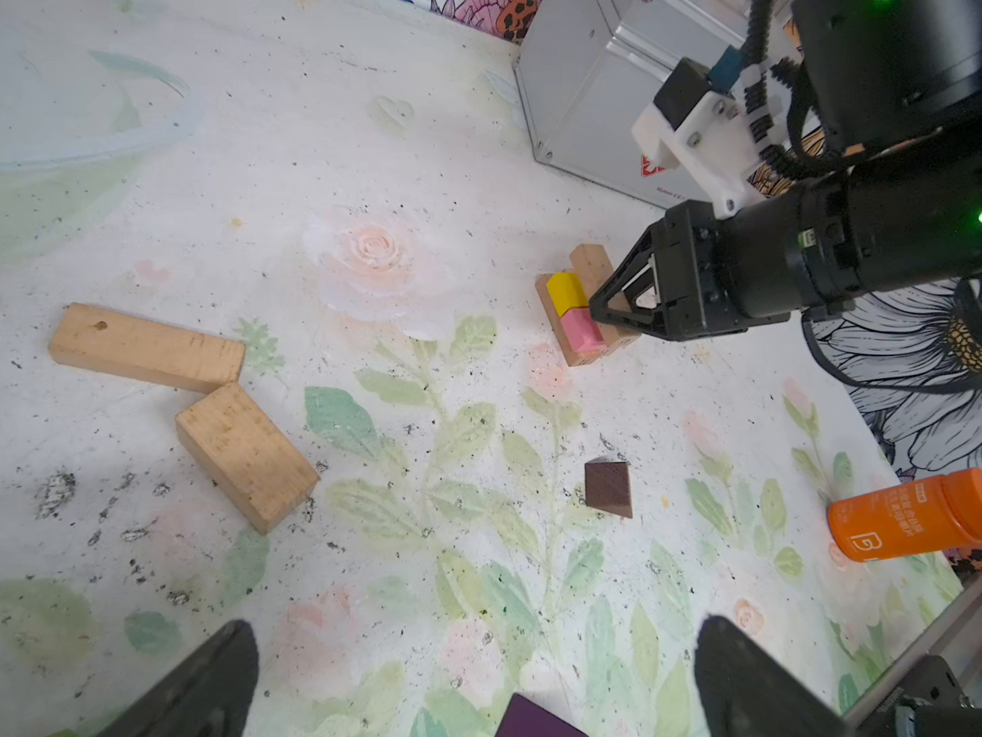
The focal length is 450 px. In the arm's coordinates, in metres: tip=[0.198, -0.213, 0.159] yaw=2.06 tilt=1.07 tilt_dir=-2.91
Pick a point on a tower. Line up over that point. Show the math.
Tower: pixel (574, 311)
Where the gripper would land: (334, 671)
Gap right in the picture ≈ 0.137 m
Gap up in the picture ≈ 0.221 m
Picture right, in the arm's axes = (cos(yaw), sin(yaw)) = (cos(2.06), sin(2.06)) = (-0.470, 0.883)
Picture up, in the arm's axes = (-sin(yaw), cos(yaw)) = (-0.883, -0.470)
Move = gap right * picture right + gap up * picture up = 0.137 * (-0.470, 0.883) + 0.221 * (-0.883, -0.470) = (-0.260, 0.017) m
Goal = tip + move = (0.198, -0.213) + (-0.260, 0.017) = (-0.062, -0.196) m
Distance to move = sqrt((-0.260)^2 + 0.017^2) = 0.261 m
Already lined up (within 0.02 m)? 0.261 >= 0.02, so no
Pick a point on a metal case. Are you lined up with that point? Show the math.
Metal case: pixel (592, 91)
Where the gripper would land: (334, 671)
Gap right in the picture ≈ 0.144 m
Gap up in the picture ≈ 0.422 m
Picture right, in the arm's axes = (cos(yaw), sin(yaw)) = (cos(2.06), sin(2.06)) = (-0.470, 0.883)
Picture up, in the arm's axes = (-sin(yaw), cos(yaw)) = (-0.883, -0.470)
Move = gap right * picture right + gap up * picture up = 0.144 * (-0.470, 0.883) + 0.422 * (-0.883, -0.470) = (-0.440, -0.071) m
Goal = tip + move = (0.198, -0.213) + (-0.440, -0.071) = (-0.242, -0.284) m
Distance to move = sqrt((-0.440)^2 + (-0.071)^2) = 0.446 m
Lined up (within 0.02 m)? 0.446 >= 0.02, so no
